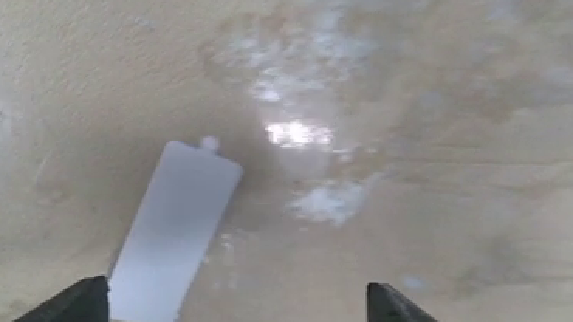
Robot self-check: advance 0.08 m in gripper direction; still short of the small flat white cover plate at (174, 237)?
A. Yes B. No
B. No
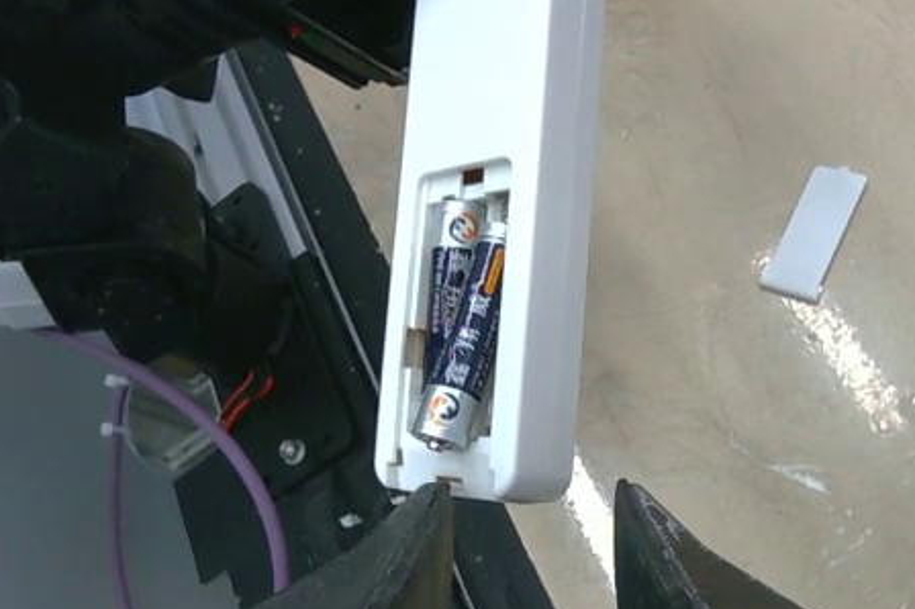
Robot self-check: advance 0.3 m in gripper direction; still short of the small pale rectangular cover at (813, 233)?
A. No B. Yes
A. No
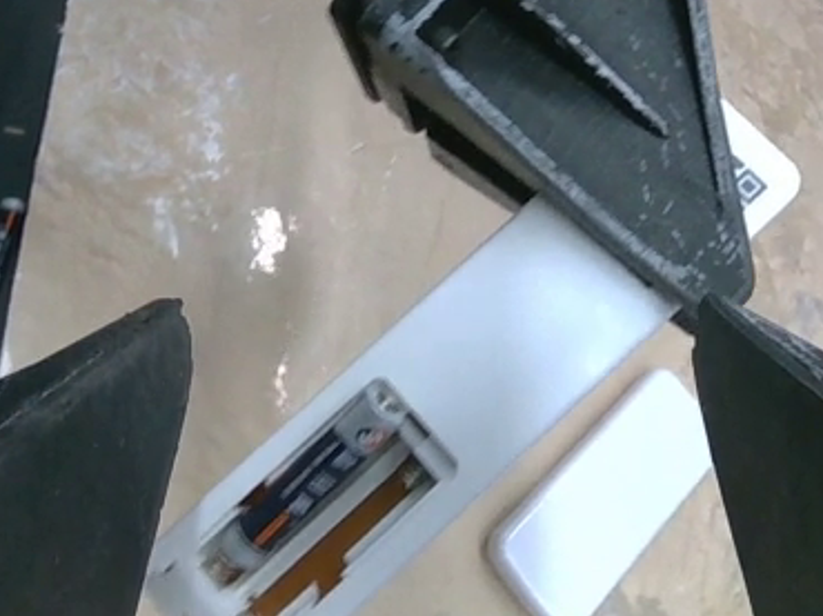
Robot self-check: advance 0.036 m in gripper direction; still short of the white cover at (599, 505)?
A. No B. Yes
B. Yes
